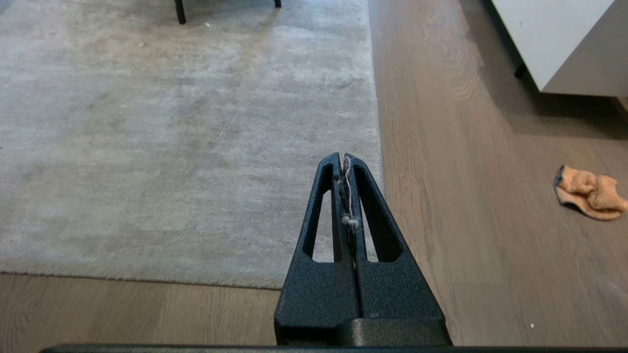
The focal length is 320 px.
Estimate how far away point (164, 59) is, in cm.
110.8
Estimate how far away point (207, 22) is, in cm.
124.3
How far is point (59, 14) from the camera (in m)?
1.23
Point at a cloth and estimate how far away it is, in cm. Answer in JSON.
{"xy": [590, 192], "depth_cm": 84.3}
